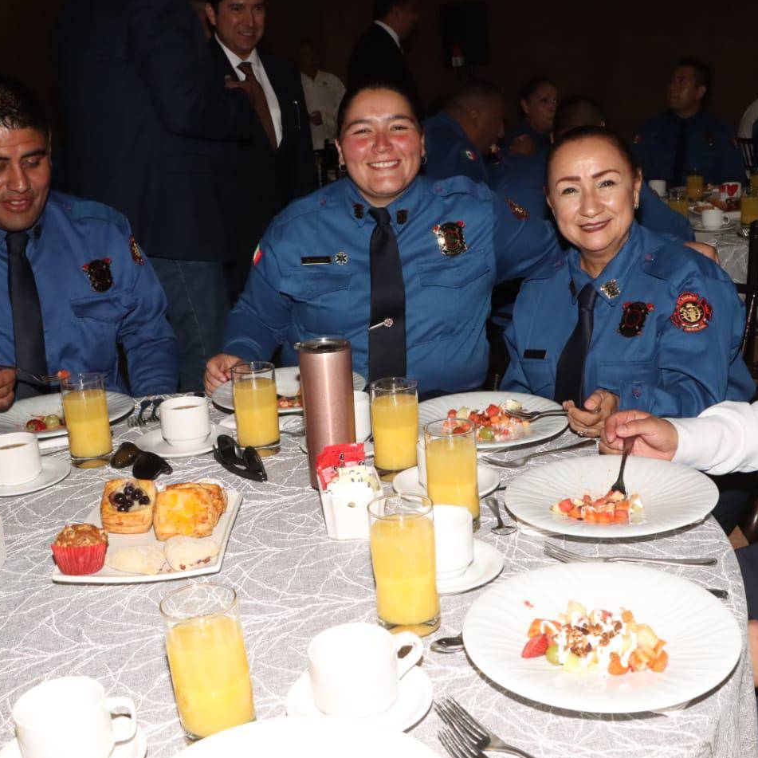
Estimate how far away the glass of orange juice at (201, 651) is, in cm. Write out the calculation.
Endpoints: (195, 583), (220, 731)
Physical size ~ 17.6 cm
Size in pixels = sqrt((220 - 195)**2 + (731 - 583)**2) = 150 px
Focal length ~ 890 px
Distance = focal length * physical size / size in pixels = 890 * 17.6 / 150 = 104.4 cm
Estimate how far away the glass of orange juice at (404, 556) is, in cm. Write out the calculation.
Endpoints: (399, 494), (408, 630)
Physical size ~ 18.8 cm
Size in pixels = sqrt((408 - 399)**2 + (630 - 494)**2) = 136 px
Distance = focal length * physical size / size in pixels = 890 * 18.8 / 136 = 123.0 cm
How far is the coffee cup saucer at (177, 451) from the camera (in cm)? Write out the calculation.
Endpoints: (133, 440), (231, 435)
Physical size ~ 21.5 cm
Size in pixels = sqrt((231 - 133)**2 + (440 - 435)**2) = 98 px
Distance = focal length * physical size / size in pixels = 890 * 21.5 / 98 = 195.3 cm
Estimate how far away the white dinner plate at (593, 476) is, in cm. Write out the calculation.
Endpoints: (502, 498), (720, 496)
Physical size ~ 40.2 cm
Size in pixels = sqrt((720 - 502)**2 + (498 - 496)**2) = 218 px
Distance = focal length * physical size / size in pixels = 890 * 40.2 / 218 = 164.1 cm
